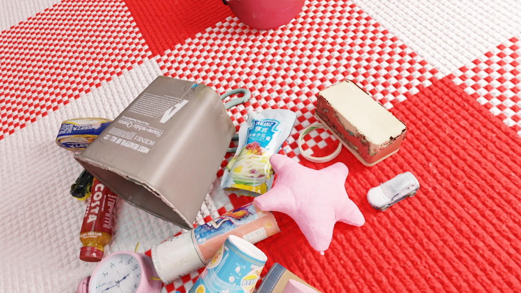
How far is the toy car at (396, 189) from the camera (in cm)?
64.1
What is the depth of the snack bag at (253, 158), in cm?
72.7
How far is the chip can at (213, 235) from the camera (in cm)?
64.6
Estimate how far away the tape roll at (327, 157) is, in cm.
73.4
